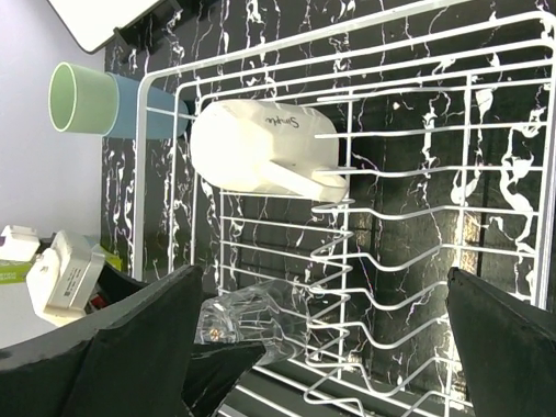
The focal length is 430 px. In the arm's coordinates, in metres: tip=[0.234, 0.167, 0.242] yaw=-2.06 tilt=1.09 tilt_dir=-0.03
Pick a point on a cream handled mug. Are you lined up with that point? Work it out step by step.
Cream handled mug: at (252, 146)
Going straight down, the gripper lands at: (519, 257)
Error right in the picture ~ -0.153 m
Error up in the picture ~ 0.085 m
Picture right, in the arm's axes = (cos(yaw), sin(yaw)) = (cos(-2.06), sin(-2.06)) = (-0.470, -0.883)
Picture up, in the arm's axes = (-sin(yaw), cos(yaw)) = (0.883, -0.470)
Move = error right * picture right + error up * picture up = -0.153 * (-0.470, -0.883) + 0.085 * (0.883, -0.470) = (0.147, 0.095) m
Goal = tip + move = (0.234, 0.167) + (0.147, 0.095) = (0.381, 0.262) m
Distance to move = sqrt(0.147**2 + 0.095**2) = 0.175 m
Lined up (within 0.02 m)? 0.175 >= 0.02, so no
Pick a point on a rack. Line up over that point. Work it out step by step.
Rack: at (484, 68)
Going straight down, the gripper lands at: (519, 257)
Error right in the picture ~ -0.020 m
Error up in the picture ~ 0.148 m
Picture right, in the arm's axes = (cos(yaw), sin(yaw)) = (cos(-2.06), sin(-2.06)) = (-0.470, -0.883)
Picture up, in the arm's axes = (-sin(yaw), cos(yaw)) = (0.883, -0.470)
Move = error right * picture right + error up * picture up = -0.020 * (-0.470, -0.883) + 0.148 * (0.883, -0.470) = (0.140, -0.052) m
Goal = tip + move = (0.234, 0.167) + (0.140, -0.052) = (0.374, 0.115) m
Distance to move = sqrt(0.140**2 + (-0.052)**2) = 0.149 m
Lined up before the move (within 0.02 m)? 0.149 >= 0.02, so no
